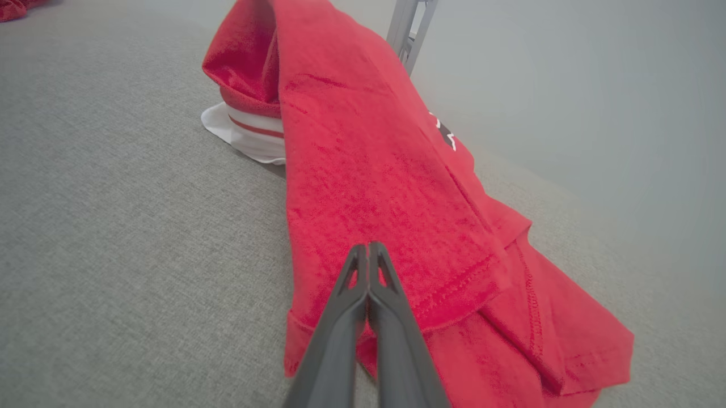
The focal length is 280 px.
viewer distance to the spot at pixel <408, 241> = 114 millimetres
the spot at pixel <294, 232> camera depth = 110 millimetres
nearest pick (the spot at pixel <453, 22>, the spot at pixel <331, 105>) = The spot at pixel <331, 105>
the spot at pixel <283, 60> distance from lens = 129 millimetres
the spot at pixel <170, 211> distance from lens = 153 millimetres
